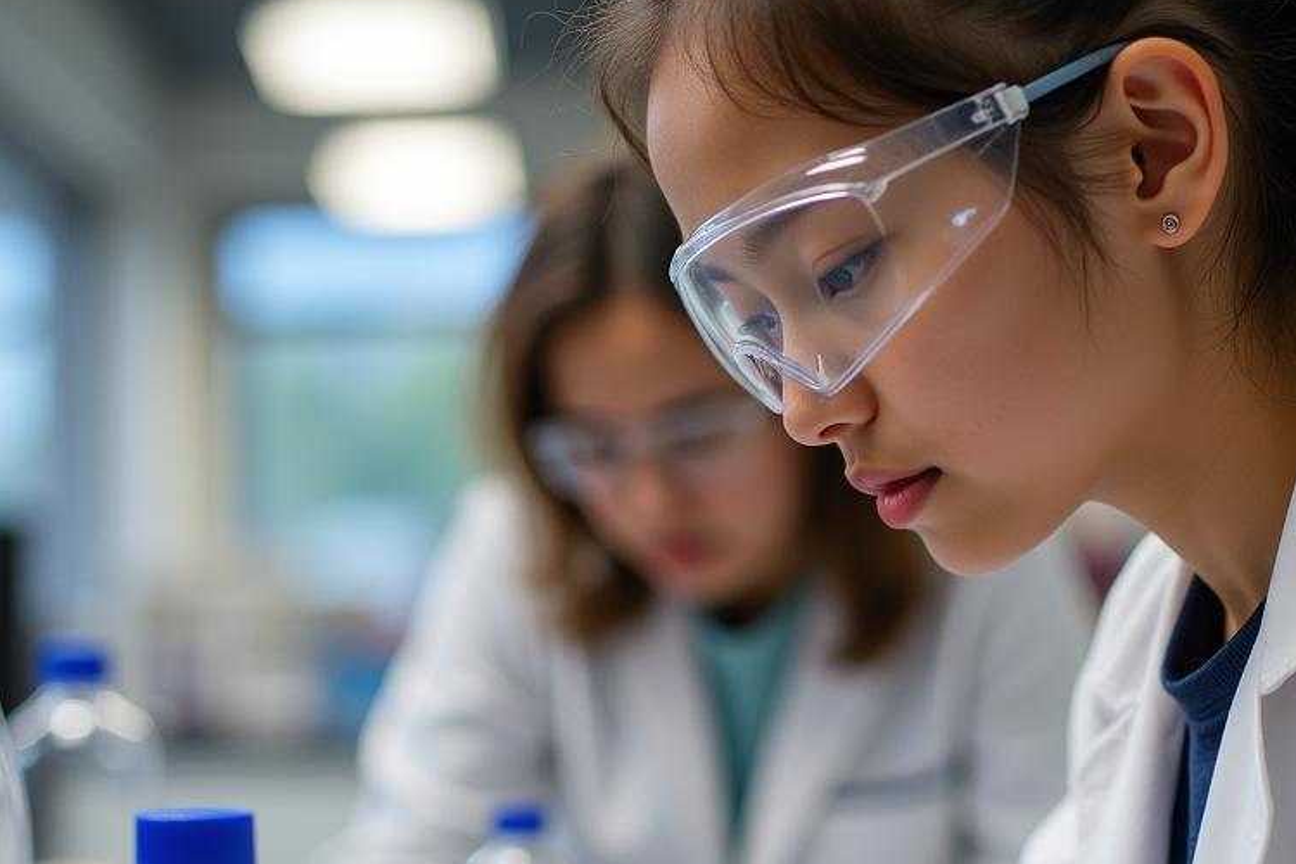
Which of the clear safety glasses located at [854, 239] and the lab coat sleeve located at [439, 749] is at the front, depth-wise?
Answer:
Should be the clear safety glasses.
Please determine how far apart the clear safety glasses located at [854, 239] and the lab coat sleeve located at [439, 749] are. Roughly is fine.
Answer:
The distance is about 92 centimeters.
